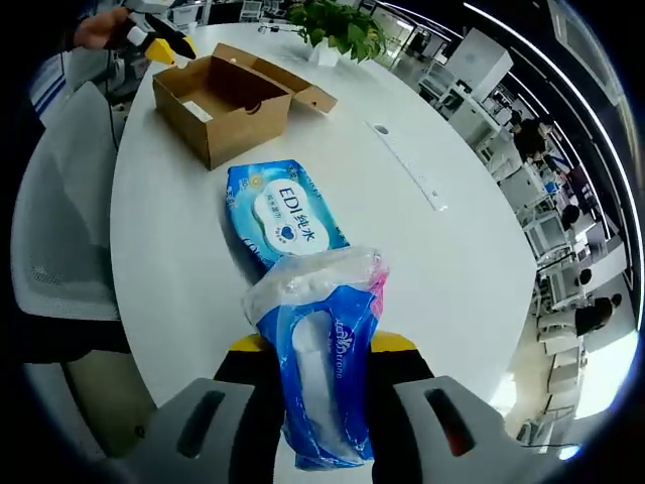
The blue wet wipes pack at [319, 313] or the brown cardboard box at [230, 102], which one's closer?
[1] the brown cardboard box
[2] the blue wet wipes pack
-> 2
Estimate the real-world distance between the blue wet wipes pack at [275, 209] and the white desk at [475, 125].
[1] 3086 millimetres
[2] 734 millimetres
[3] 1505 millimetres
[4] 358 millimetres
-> 1
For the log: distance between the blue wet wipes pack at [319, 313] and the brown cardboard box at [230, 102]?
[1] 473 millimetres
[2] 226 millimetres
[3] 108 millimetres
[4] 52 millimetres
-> 1
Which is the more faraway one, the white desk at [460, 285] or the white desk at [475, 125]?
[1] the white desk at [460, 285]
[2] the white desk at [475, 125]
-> 2
